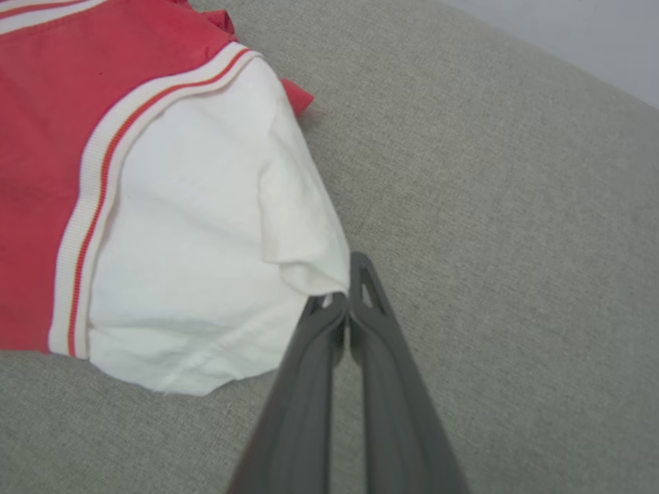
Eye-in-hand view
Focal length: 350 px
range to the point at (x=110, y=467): 0.149 meters
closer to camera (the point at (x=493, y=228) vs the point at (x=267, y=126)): the point at (x=267, y=126)
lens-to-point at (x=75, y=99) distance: 0.152 meters
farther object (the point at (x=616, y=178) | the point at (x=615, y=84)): the point at (x=615, y=84)
